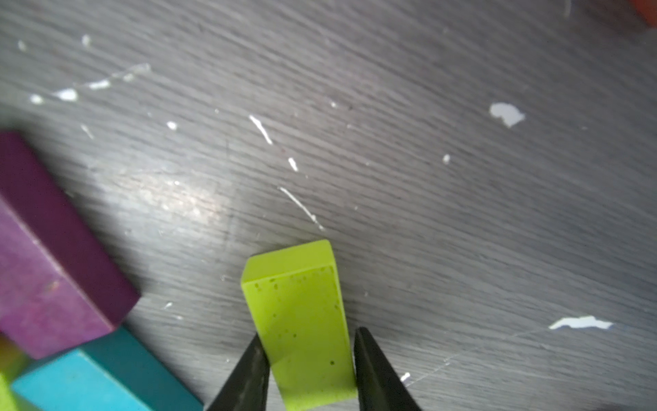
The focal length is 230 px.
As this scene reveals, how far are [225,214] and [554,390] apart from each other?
0.598 feet

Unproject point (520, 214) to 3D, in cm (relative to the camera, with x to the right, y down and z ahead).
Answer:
(7.5, 0.2, 8.4)

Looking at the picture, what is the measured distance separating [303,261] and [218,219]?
0.102 ft

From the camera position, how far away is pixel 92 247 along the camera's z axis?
7.3 cm

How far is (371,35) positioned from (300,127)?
0.030m

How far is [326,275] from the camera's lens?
7.1 centimetres

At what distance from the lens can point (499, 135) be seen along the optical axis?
7.4 centimetres

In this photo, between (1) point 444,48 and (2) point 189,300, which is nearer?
(1) point 444,48

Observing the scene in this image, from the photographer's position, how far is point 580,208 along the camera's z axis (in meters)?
0.084

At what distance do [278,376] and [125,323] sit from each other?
6.1 cm

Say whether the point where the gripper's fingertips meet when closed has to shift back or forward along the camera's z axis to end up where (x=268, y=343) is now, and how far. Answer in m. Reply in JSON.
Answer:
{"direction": "back", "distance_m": 0.017}

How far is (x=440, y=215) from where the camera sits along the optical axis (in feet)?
0.268

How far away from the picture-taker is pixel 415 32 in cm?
6.3

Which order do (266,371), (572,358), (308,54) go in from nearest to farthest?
1. (308,54)
2. (266,371)
3. (572,358)

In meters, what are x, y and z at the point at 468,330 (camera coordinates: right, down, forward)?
(0.067, 0.051, 0.101)

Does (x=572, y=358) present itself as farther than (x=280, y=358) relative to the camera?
Yes

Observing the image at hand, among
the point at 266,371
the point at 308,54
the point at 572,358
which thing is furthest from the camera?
the point at 572,358

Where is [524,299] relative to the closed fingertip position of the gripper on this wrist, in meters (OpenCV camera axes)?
(0.088, -0.014, 0.002)

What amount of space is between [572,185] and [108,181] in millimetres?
154

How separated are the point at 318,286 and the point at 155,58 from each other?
0.245ft

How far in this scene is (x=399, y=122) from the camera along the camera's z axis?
0.231 ft

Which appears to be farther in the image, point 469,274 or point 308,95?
point 469,274

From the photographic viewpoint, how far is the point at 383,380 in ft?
0.214

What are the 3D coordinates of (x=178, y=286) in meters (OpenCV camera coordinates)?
(-0.050, 0.027, 0.084)

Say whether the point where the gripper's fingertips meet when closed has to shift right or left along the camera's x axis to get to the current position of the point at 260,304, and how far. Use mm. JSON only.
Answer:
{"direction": "left", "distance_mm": 19}

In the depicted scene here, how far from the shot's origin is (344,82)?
6.6 centimetres

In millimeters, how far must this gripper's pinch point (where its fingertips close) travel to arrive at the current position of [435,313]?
50
